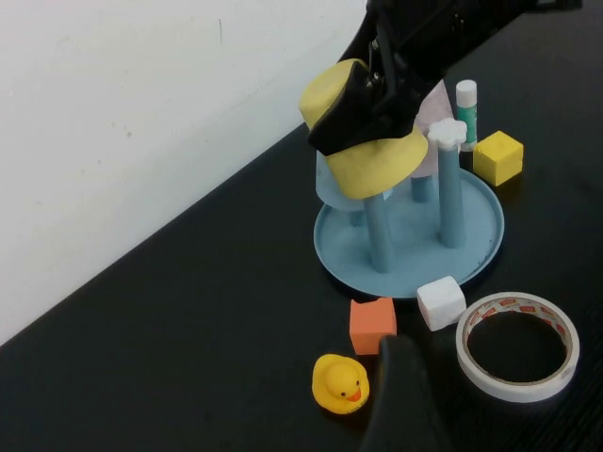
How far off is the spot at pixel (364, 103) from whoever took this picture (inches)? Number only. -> 14.5
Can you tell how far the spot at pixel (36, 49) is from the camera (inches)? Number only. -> 20.8
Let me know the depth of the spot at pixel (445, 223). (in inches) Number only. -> 22.5
